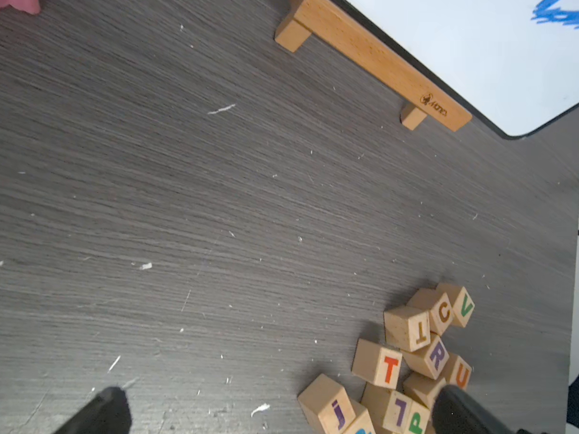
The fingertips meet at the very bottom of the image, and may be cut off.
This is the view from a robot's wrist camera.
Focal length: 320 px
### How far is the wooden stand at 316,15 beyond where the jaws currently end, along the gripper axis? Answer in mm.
Approx. 191 millimeters

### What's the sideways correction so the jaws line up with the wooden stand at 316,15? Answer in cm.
Right by 2.9 centimeters

